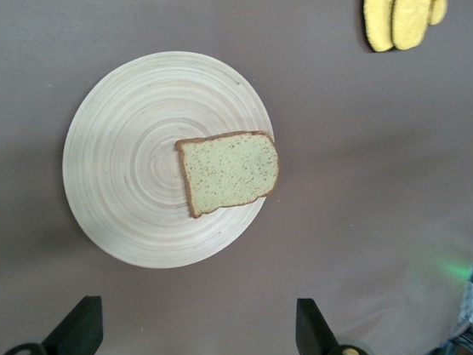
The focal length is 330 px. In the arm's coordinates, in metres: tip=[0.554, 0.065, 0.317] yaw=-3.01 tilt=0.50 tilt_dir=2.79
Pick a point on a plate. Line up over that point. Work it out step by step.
Plate: pixel (129, 168)
Where the gripper would land: (111, 165)
Gap right in the image: about 0.024 m
Gap up in the image: about -0.009 m
Image right, in the arm's axes = (cos(yaw), sin(yaw)) = (cos(-3.01), sin(-3.01)) = (-0.991, -0.131)
Image up, in the arm's axes = (-sin(yaw), cos(yaw)) = (0.131, -0.991)
Move = gap right * image right + gap up * image up = 0.024 * (-0.991, -0.131) + (-0.009) * (0.131, -0.991) = (-0.025, 0.006) m
New position = tip + move = (0.554, 0.065) + (-0.025, 0.006) = (0.529, 0.071) m
Distance to move = sqrt((-0.025)^2 + 0.006^2) = 0.026 m
Lined up to begin with (within 0.02 m)? 0.026 >= 0.02, so no
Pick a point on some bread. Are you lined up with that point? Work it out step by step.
Bread: pixel (228, 173)
Where the gripper would land: (111, 165)
Gap right in the image: about 0.159 m
Gap up in the image: about -0.029 m
Image right, in the arm's axes = (cos(yaw), sin(yaw)) = (cos(-3.01), sin(-3.01)) = (-0.991, -0.131)
Image up, in the arm's axes = (-sin(yaw), cos(yaw)) = (0.131, -0.991)
Move = gap right * image right + gap up * image up = 0.159 * (-0.991, -0.131) + (-0.029) * (0.131, -0.991) = (-0.161, 0.008) m
New position = tip + move = (0.554, 0.065) + (-0.161, 0.008) = (0.393, 0.073) m
Distance to move = sqrt((-0.161)^2 + 0.008^2) = 0.161 m
Lined up (within 0.02 m)? 0.161 >= 0.02, so no
